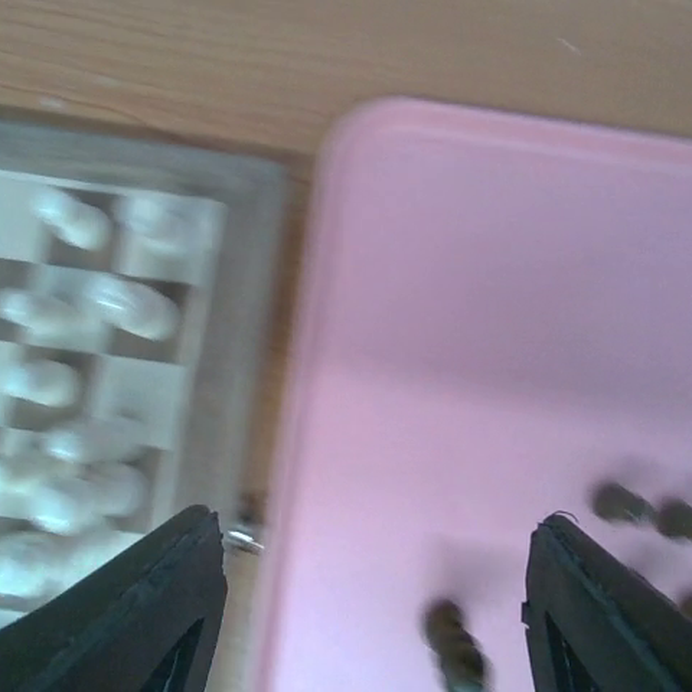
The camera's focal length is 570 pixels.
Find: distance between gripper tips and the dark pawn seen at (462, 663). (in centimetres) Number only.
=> 10.4
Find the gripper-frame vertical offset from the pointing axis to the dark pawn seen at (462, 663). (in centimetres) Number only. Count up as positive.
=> -9.2
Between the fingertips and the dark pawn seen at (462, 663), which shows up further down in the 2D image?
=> the dark pawn seen at (462, 663)
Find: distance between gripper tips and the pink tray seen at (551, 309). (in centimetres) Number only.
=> 17.0
